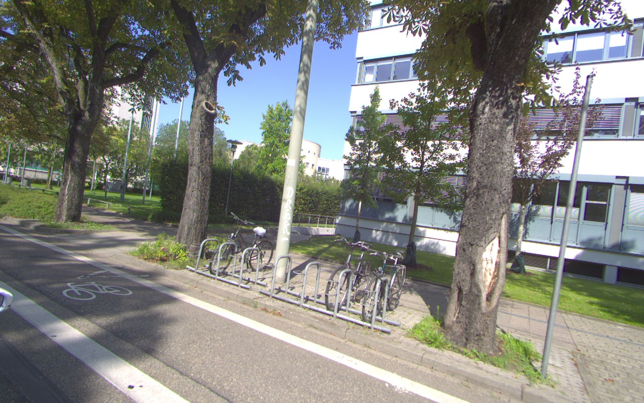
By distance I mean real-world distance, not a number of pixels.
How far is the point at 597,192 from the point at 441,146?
12690 millimetres

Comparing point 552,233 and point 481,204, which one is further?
point 552,233

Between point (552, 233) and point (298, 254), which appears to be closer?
point (298, 254)

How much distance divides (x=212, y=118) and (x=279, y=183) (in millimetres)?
14629

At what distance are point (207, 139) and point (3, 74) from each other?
1537 cm

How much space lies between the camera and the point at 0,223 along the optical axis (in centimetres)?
962

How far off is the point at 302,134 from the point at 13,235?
294 inches

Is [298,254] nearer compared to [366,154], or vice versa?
[298,254]

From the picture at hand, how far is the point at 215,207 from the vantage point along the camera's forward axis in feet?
59.6

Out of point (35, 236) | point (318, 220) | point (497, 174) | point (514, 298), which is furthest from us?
point (318, 220)

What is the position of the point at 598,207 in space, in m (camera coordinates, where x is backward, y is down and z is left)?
(-16.27, -0.14, -13.54)

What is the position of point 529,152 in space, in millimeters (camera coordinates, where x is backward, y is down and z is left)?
(-11776, -1963, -7329)

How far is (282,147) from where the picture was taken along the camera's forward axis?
3223 centimetres

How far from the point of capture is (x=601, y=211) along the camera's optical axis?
1564 centimetres

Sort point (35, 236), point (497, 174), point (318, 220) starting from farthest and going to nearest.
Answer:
point (318, 220) → point (35, 236) → point (497, 174)

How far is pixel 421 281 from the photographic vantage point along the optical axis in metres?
8.66

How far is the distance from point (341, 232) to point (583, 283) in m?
11.2

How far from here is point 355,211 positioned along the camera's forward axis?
18.9m

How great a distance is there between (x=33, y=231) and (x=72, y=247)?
8.78ft

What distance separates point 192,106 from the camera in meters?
7.46

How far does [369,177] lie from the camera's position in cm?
1550

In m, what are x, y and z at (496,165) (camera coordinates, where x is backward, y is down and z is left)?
(-4.14, -0.55, -2.16)

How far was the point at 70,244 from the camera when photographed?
8.07m
